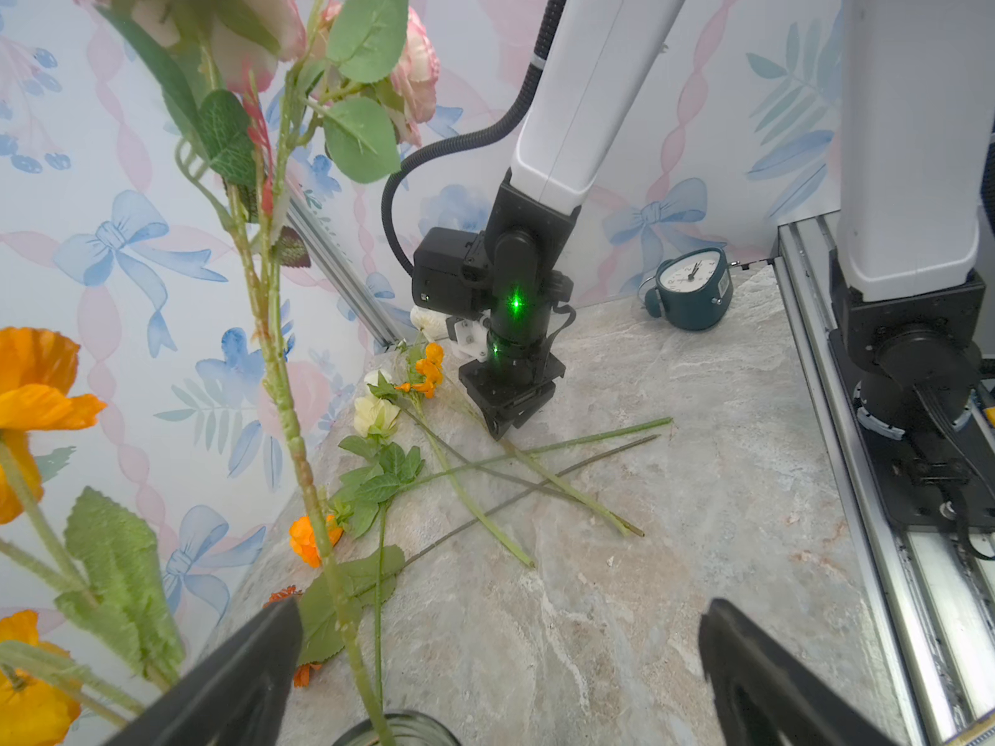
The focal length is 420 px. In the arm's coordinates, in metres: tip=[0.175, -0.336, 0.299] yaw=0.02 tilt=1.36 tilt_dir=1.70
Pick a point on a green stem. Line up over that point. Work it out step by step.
Green stem: pixel (4, 457)
Where the gripper would land: below the image
Gap right in the image ≈ -0.164 m
Gap up in the image ≈ 0.057 m
Image right, in the arm's axes = (cos(yaw), sin(yaw)) = (cos(0.02), sin(0.02)) = (1.000, 0.020)
Image up, in the arm's axes = (-sin(yaw), cos(yaw)) = (-0.020, 1.000)
Move = gap right × image right + gap up × image up = -0.164 × (1.000, 0.020) + 0.057 × (-0.020, 1.000) = (-0.165, 0.054) m
Goal = tip + move = (0.175, -0.336) + (-0.165, 0.054) = (0.010, -0.282) m
Distance to move = √((-0.165)² + 0.054²) = 0.174 m
Lined up already (within 0.02 m)? 0.174 ≥ 0.02, so no
